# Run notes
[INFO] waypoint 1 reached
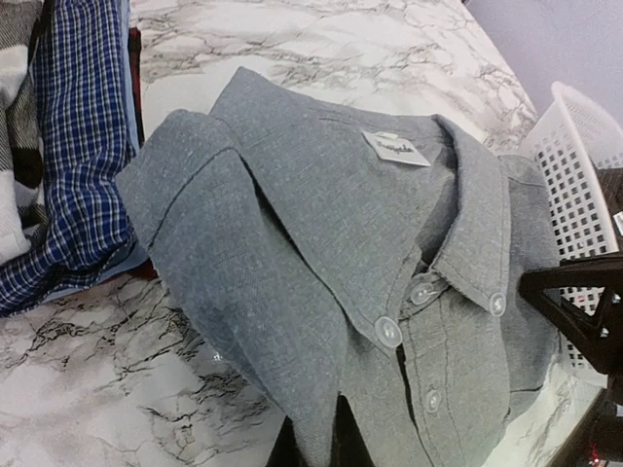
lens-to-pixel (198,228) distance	79 mm.
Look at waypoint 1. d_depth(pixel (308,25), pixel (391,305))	177 mm.
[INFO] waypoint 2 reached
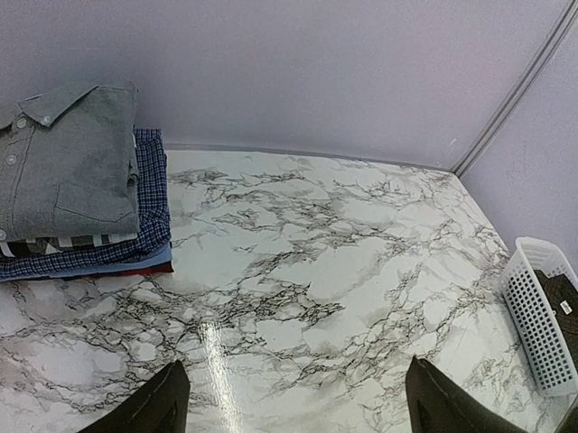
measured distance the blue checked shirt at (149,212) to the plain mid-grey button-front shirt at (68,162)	111 mm.
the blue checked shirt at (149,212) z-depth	319 mm.
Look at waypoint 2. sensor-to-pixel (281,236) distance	446 mm.
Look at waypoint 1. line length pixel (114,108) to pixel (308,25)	240 mm.
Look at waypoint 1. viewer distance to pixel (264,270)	82 mm.
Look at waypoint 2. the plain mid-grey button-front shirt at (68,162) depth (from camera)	233 mm.
